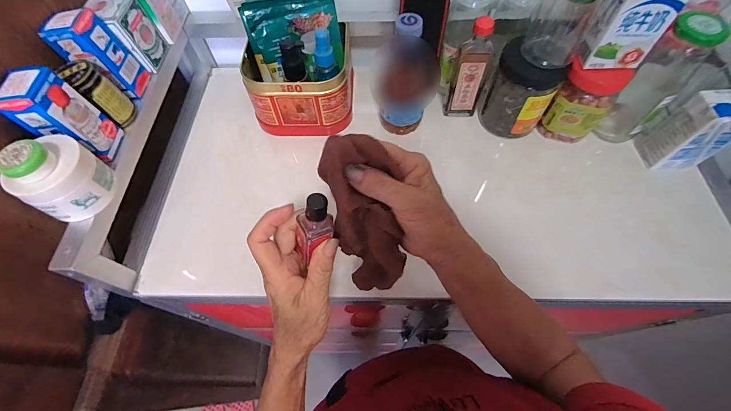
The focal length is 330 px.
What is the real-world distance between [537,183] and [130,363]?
649 mm

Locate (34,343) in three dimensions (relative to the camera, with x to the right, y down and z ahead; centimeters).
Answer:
(-33.8, 14.1, 33.9)

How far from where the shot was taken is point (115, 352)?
16.59 inches

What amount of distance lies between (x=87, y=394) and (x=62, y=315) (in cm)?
10.3

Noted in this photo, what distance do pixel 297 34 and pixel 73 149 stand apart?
11.54 inches

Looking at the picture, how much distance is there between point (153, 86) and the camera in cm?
44.3

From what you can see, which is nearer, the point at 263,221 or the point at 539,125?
the point at 263,221

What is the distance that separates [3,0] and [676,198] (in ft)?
2.606

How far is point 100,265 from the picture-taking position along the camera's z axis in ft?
1.161

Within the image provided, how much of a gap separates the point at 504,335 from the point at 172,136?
526mm

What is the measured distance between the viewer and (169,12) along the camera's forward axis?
1.506 ft

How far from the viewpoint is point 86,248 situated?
13.29 inches

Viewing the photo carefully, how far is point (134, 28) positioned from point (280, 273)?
369mm

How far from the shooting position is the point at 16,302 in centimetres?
32.2

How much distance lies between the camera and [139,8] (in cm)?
41.5

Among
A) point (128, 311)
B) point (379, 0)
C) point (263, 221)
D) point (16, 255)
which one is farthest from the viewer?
point (379, 0)

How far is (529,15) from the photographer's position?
424 millimetres

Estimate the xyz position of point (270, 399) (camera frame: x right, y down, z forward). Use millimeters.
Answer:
(-84, 172, 294)

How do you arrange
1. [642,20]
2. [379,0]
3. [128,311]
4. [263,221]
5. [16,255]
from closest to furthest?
[263,221] → [16,255] → [642,20] → [128,311] → [379,0]

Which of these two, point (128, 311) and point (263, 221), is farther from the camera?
point (128, 311)

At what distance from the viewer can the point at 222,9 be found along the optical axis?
1.678 feet

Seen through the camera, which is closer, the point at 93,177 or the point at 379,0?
the point at 93,177

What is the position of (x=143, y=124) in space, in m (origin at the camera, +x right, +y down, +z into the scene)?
(-0.283, -0.103, 0.423)
